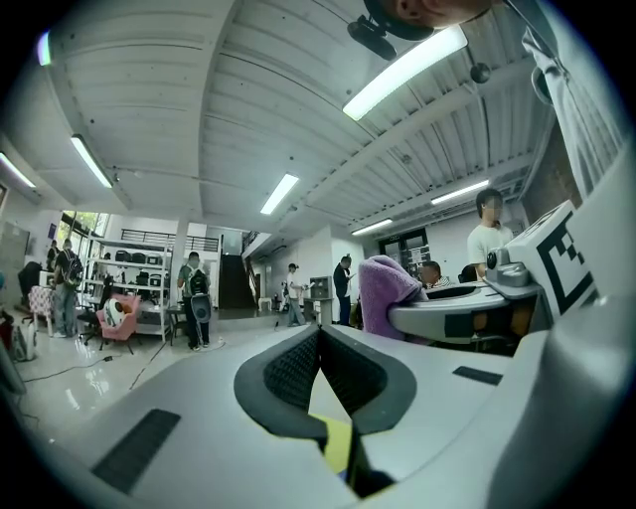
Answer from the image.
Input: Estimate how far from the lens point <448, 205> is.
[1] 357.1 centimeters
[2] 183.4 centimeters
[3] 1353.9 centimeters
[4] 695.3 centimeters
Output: 1
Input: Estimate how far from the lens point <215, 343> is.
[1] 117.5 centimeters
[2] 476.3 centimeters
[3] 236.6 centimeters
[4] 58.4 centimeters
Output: 3
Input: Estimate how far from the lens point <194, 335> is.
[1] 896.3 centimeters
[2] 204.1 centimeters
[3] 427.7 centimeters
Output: 2
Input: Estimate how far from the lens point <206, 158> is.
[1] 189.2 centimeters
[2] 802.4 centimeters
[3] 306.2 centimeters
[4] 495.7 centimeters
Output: 1
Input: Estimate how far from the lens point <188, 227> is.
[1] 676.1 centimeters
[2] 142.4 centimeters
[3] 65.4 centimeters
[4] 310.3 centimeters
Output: 4
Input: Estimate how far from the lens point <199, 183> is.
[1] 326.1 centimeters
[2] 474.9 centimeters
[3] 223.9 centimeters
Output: 3
